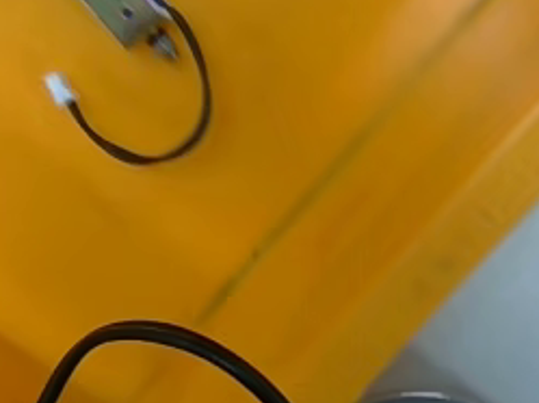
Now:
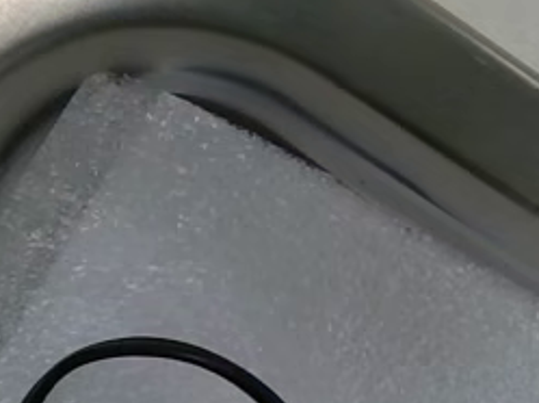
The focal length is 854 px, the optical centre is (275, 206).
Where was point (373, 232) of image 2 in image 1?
out of view
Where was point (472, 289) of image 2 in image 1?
out of view
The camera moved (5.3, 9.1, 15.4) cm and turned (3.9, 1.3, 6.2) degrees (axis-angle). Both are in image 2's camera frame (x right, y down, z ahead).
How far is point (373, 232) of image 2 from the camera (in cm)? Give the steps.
Same point in image 1: out of view, so can't triangulate
Estimated depth ≈ 11.4 cm
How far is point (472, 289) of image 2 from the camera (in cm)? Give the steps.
Same point in image 1: out of view, so can't triangulate
Estimated depth ≈ 11.7 cm
